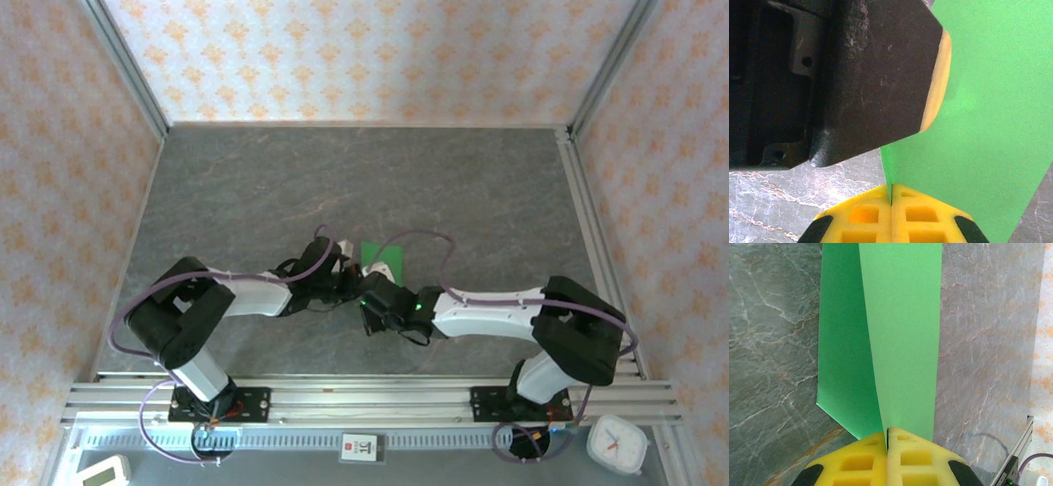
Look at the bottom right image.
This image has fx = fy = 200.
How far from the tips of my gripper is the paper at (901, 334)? That's about 0.058 metres.
